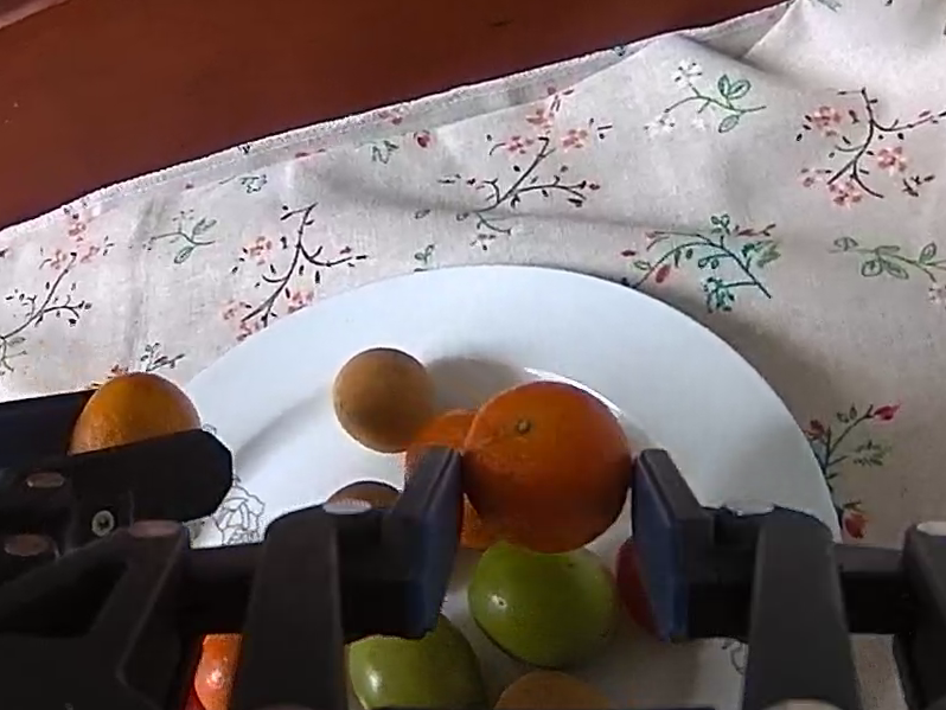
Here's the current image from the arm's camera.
- object width the small brown round fruit near x=385, y=392: 0.027 m
- the white plate near x=484, y=327 → the orange near x=543, y=456 length: 0.117 m
- the small brown round fruit near x=385, y=392 depth value: 0.226 m
- distant one of the white plate, the orange near x=543, y=456: the white plate
